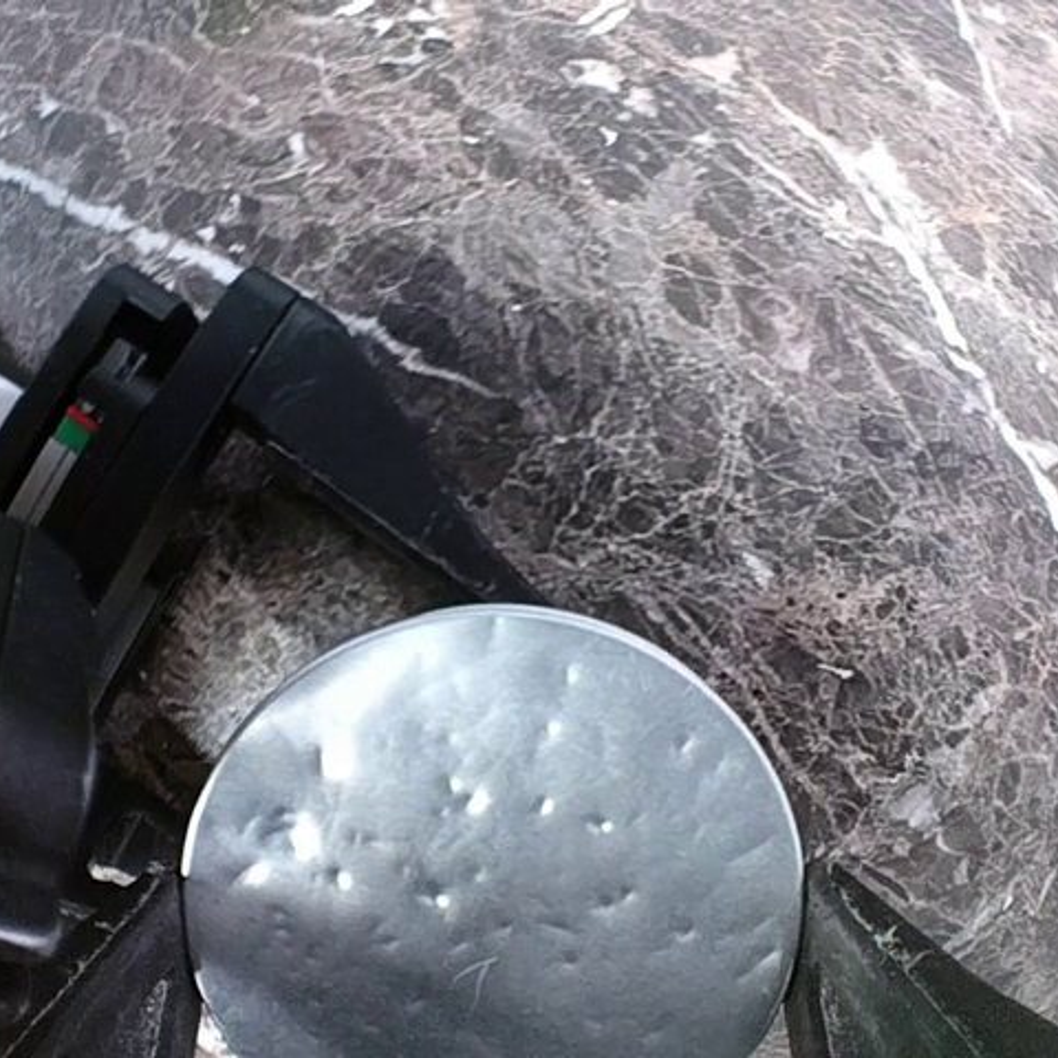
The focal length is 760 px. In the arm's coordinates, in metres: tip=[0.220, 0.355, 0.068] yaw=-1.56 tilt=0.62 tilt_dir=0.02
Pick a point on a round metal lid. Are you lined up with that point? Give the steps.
Round metal lid: pixel (492, 836)
Where the gripper would land if it went straight down: (491, 914)
Offset right in the picture ≈ 0.000 m
Offset up in the picture ≈ 0.014 m
Picture right, in the arm's axes = (cos(yaw), sin(yaw)) = (cos(-1.56), sin(-1.56)) = (0.011, -1.000)
Picture up, in the arm's axes = (-sin(yaw), cos(yaw)) = (1.000, 0.011)
Move = offset right × picture right + offset up × picture up = 0.000 × (0.011, -1.000) + 0.014 × (1.000, 0.011) = (0.014, 0.000) m
Target = tip + move = (0.220, 0.355) + (0.014, 0.000) = (0.234, 0.355) m
Distance to move = √(0.014² + 0.000²) = 0.014 m
Lined up (within 0.02 m)? 0.014 < 0.02, so yes
